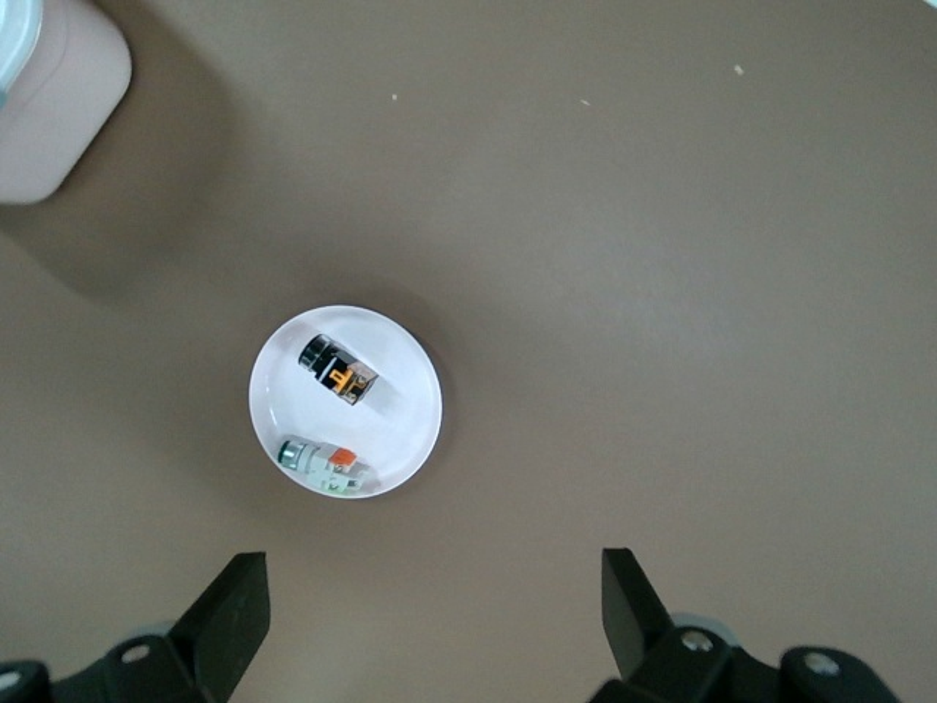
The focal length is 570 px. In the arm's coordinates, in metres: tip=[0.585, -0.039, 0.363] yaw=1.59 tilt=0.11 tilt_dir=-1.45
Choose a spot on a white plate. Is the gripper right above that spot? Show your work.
White plate: pixel (388, 428)
Where the gripper would land: (501, 367)
Offset right in the picture ≈ -0.107 m
Offset up in the picture ≈ -0.058 m
Picture right, in the arm's axes = (cos(yaw), sin(yaw)) = (cos(1.59), sin(1.59)) = (-0.019, 1.000)
Picture up, in the arm's axes = (-sin(yaw), cos(yaw)) = (-1.000, -0.019)
Move = offset right × picture right + offset up × picture up = -0.107 × (-0.019, 1.000) + (-0.058) × (-1.000, -0.019) = (0.060, -0.106) m
Target = tip + move = (0.585, -0.039) + (0.060, -0.106) = (0.645, -0.145) m
Length of the move = √(0.060² + (-0.106)²) = 0.122 m
Lined up (within 0.02 m)? 0.122 ≥ 0.02, so no
